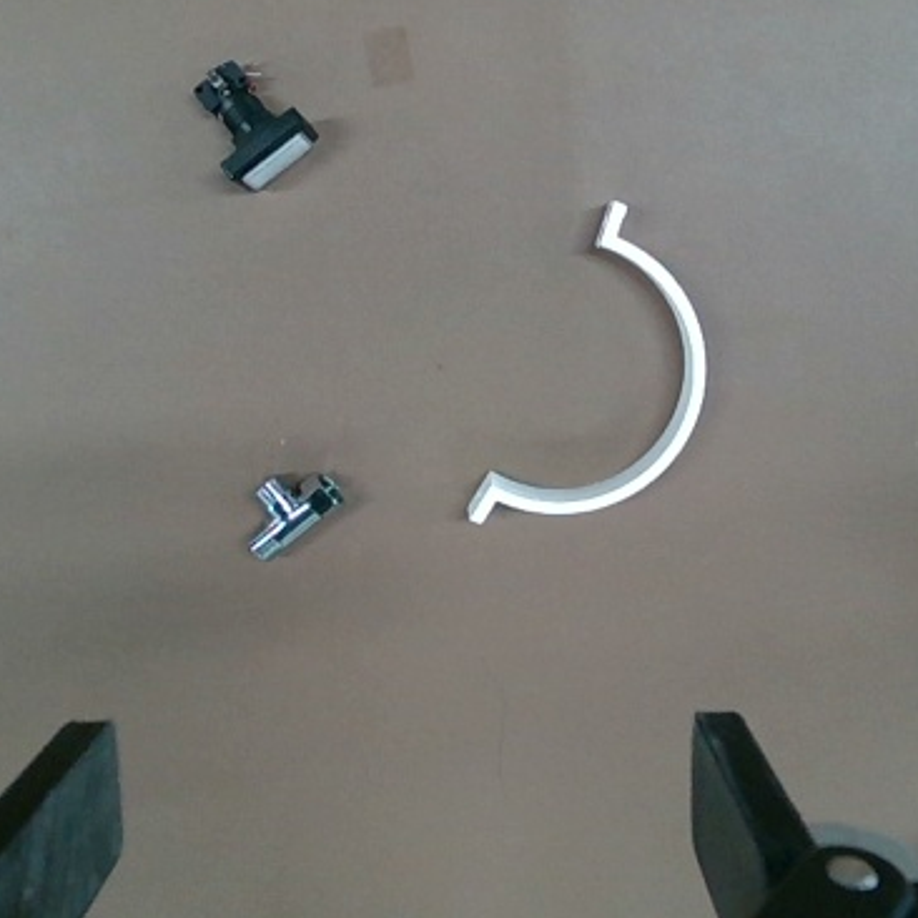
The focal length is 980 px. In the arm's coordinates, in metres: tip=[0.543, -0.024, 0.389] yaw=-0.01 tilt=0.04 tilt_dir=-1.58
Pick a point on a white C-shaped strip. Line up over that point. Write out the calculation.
White C-shaped strip: at (550, 500)
Spot straight below the gripper: (454, 390)
Gap right in the picture ≈ 0.054 m
Gap up in the picture ≈ -0.062 m
Picture right, in the arm's axes = (cos(yaw), sin(yaw)) = (cos(-0.01), sin(-0.01)) = (1.000, -0.010)
Picture up, in the arm's axes = (-sin(yaw), cos(yaw)) = (0.010, 1.000)
Move = gap right * picture right + gap up * picture up = 0.054 * (1.000, -0.010) + (-0.062) * (0.010, 1.000) = (0.053, -0.063) m
New position = tip + move = (0.543, -0.024) + (0.053, -0.063) = (0.596, -0.087) m
Distance to move = sqrt(0.053^2 + (-0.063)^2) = 0.082 m
Lined up already (within 0.02 m)? 0.082 >= 0.02, so no
